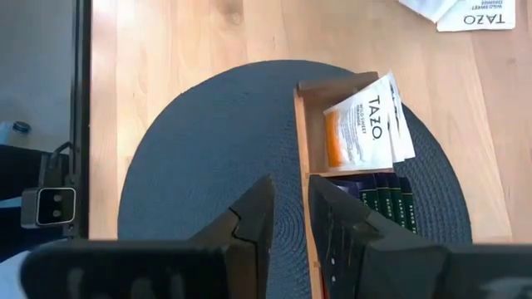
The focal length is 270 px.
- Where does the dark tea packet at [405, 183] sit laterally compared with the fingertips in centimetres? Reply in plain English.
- 9.9 centimetres to the right or so.
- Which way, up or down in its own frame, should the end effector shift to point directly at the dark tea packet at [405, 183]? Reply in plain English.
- Go down.
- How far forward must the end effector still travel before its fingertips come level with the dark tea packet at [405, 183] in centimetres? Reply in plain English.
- Looks like 9.1 centimetres.
